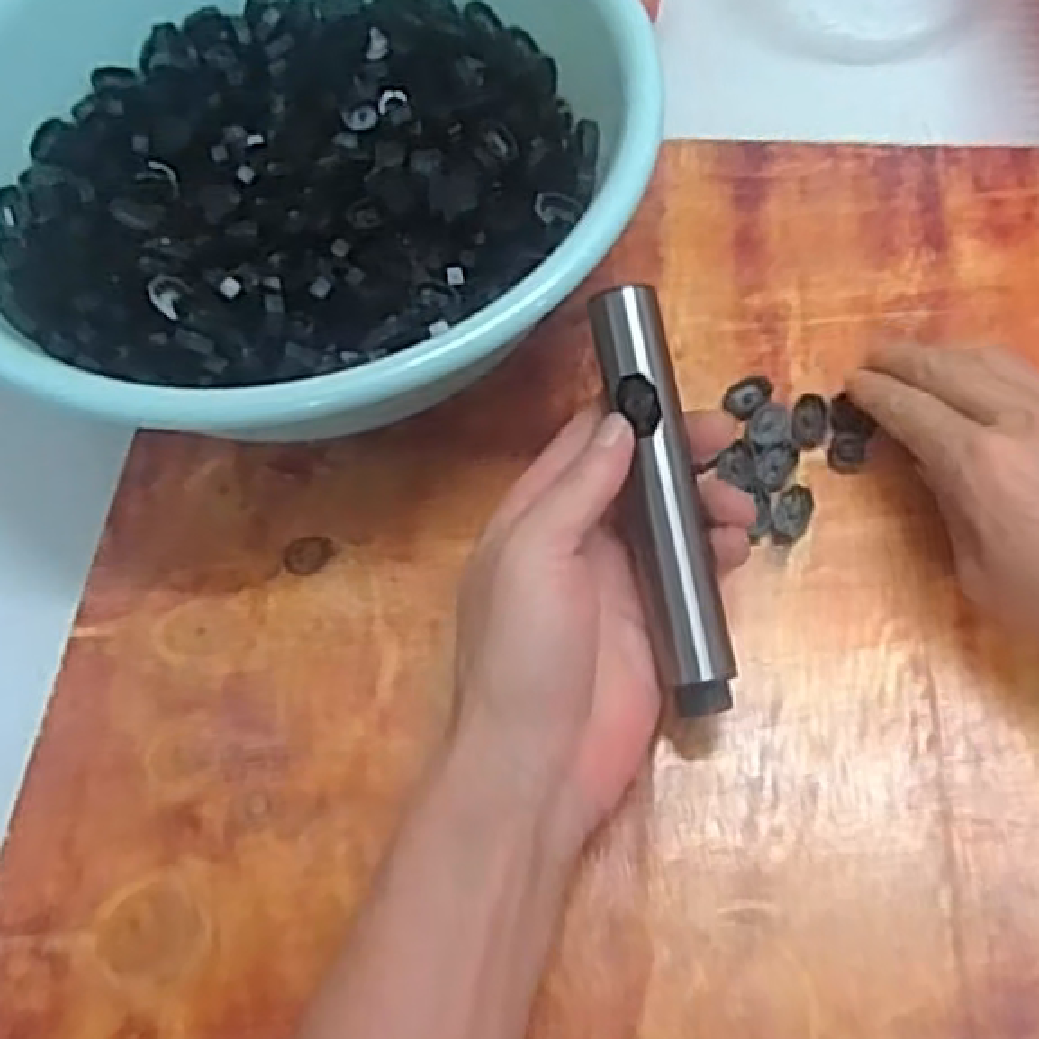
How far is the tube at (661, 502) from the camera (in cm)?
40.6
